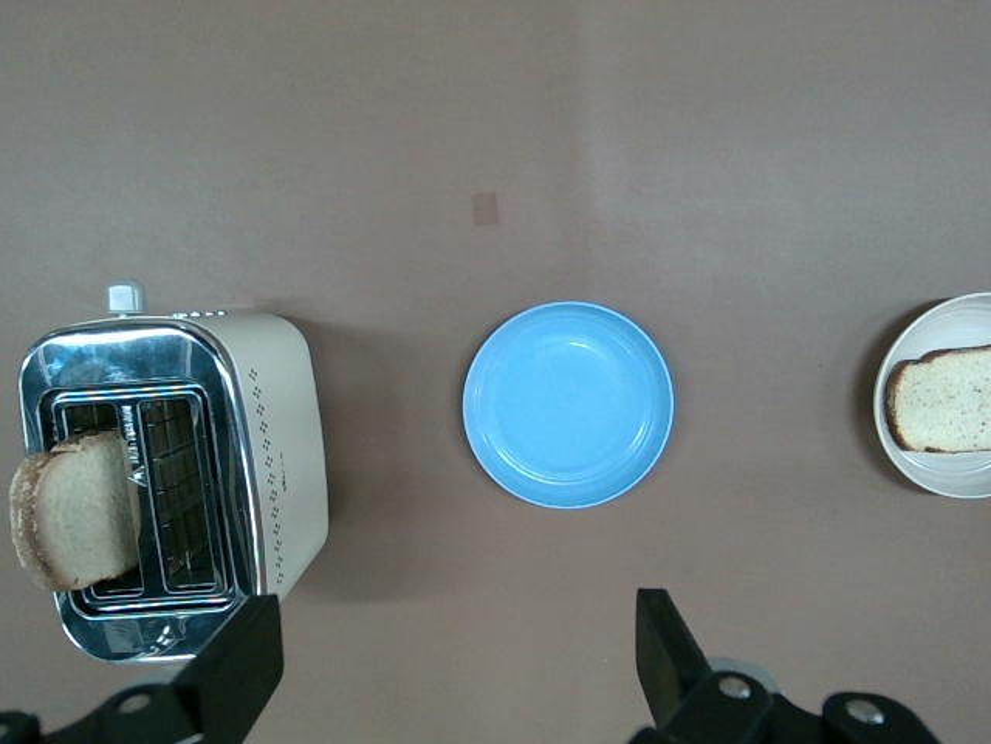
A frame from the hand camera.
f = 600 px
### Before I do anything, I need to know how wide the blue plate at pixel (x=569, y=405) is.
19.9 cm

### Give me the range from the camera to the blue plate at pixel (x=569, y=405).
58.4 cm or so.

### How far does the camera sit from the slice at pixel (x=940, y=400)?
I'd say 56.9 cm.

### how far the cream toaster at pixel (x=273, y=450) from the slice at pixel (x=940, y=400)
Roughly 60.6 cm in a straight line.

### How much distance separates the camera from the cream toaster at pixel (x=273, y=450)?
I'd say 45.6 cm.

